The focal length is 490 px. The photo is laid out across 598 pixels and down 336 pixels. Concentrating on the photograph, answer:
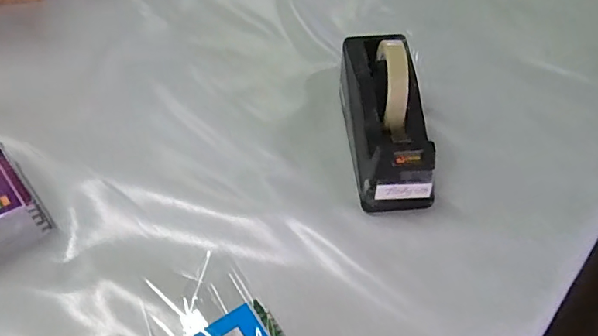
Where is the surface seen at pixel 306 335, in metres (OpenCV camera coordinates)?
(0.007, 0.154, 0.452)

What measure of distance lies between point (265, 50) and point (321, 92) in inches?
4.80

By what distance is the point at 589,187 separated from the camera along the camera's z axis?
21.55 inches

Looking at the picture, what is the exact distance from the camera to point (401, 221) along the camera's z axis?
21.19 inches

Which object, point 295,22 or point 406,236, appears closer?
point 406,236

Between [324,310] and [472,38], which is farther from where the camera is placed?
[472,38]

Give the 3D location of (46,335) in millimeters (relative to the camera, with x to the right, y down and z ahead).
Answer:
(-220, 147, 431)

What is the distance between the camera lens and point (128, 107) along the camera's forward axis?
0.66 meters

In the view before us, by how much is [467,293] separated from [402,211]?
0.373ft

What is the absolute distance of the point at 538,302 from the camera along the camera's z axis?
0.46m

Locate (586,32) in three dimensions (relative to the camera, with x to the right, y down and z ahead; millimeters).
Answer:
(505, -237, 865)

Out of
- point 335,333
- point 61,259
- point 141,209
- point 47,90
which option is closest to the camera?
point 335,333

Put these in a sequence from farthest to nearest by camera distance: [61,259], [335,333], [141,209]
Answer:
[141,209] > [61,259] > [335,333]

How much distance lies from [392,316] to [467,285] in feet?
0.28

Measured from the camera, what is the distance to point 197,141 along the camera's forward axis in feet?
2.05

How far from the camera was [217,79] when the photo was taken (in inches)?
27.11

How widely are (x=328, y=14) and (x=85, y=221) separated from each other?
1.529ft

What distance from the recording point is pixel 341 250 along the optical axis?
50.1 centimetres

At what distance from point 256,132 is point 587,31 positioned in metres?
0.65

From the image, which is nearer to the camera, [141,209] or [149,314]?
[149,314]

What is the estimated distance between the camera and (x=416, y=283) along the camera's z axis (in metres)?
0.48

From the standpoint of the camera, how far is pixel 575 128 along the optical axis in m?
0.61

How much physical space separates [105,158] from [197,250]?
199 mm
